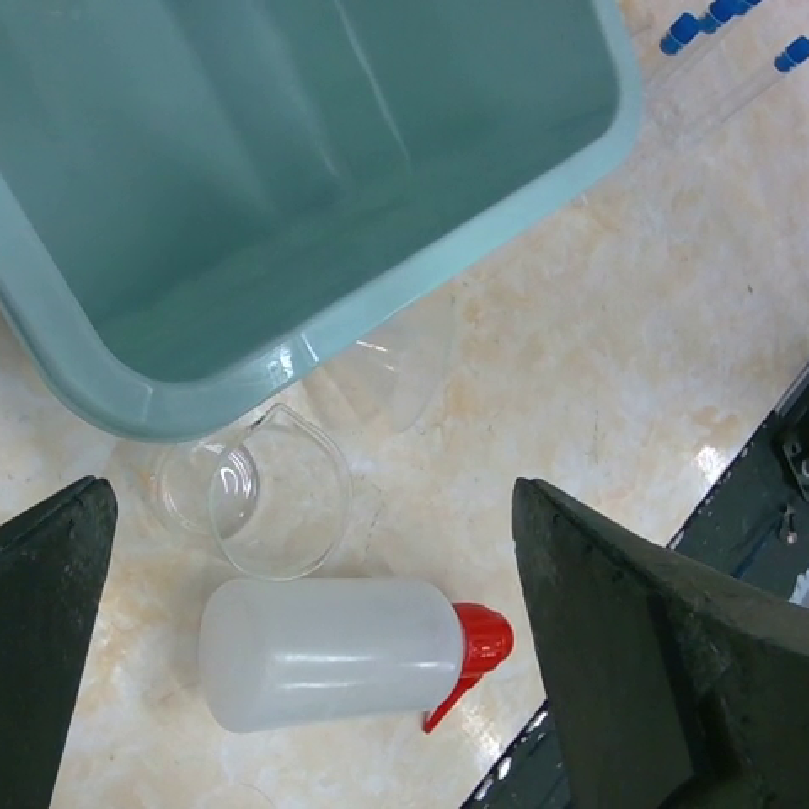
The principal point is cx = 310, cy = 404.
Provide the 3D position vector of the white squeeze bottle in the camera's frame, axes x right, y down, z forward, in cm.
[0.4, 9.6, 28.6]
